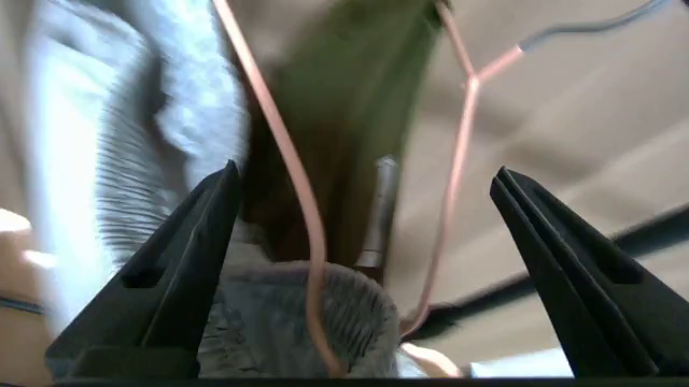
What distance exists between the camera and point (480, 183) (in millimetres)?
651

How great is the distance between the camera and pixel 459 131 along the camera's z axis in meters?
0.53

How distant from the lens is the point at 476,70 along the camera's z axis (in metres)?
0.43

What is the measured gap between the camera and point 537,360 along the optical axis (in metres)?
1.10

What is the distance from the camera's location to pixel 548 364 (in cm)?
106.9

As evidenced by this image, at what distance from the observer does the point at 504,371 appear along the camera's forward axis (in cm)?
116.6

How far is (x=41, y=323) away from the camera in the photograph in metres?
0.81
